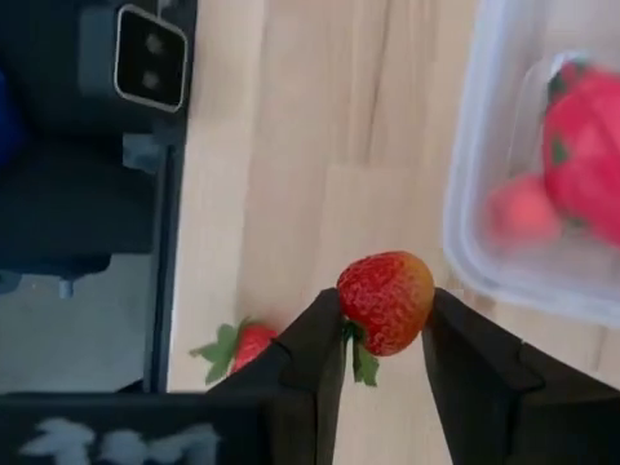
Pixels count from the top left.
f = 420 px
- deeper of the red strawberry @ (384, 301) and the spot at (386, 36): The spot at (386, 36).
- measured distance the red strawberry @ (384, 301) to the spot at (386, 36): 15.8 centimeters.
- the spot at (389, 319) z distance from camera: 8.9 centimeters.
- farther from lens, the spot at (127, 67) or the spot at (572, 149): The spot at (127, 67).
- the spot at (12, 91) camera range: 62.0 centimeters.
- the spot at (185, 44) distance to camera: 23.4 centimeters.
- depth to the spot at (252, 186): 23.7 centimeters.
